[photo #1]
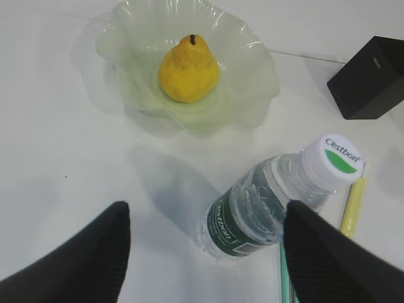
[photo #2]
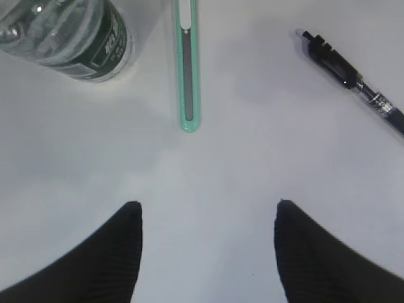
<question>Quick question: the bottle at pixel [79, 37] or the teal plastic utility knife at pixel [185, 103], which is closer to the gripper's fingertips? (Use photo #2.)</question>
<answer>bottle</answer>
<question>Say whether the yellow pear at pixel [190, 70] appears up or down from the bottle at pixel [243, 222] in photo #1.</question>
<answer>up</answer>
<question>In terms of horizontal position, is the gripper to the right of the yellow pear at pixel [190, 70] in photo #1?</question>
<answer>Yes.</answer>
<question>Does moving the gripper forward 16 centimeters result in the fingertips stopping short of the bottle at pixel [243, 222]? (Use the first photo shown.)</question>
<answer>No.</answer>
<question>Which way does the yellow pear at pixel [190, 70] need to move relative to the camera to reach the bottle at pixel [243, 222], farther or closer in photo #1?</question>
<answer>closer</answer>
